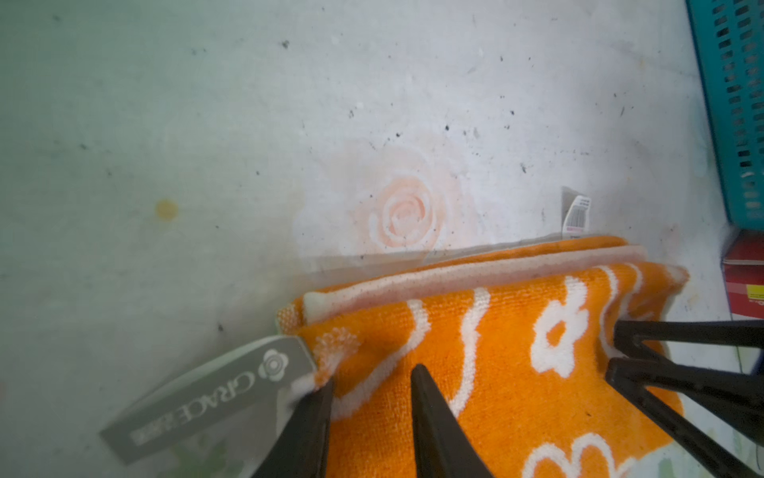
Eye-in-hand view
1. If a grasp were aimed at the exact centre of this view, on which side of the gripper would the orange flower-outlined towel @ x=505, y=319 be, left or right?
right
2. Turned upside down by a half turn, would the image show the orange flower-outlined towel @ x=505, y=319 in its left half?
yes
